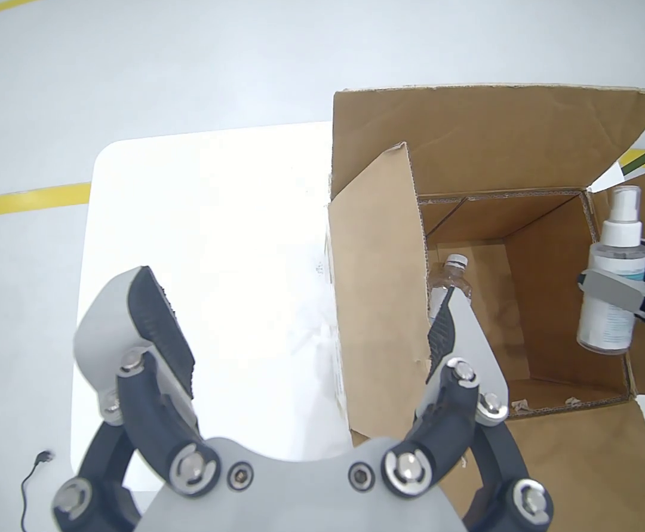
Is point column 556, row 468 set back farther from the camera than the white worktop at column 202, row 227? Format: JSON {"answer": false}
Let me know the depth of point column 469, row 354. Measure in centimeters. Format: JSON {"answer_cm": 9.5}
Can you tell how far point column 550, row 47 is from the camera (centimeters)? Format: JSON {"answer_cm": 144.4}
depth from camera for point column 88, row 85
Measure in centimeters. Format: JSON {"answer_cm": 125.3}
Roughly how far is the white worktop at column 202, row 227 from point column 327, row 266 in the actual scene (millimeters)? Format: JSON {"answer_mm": 223}
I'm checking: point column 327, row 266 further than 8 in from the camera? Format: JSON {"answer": true}
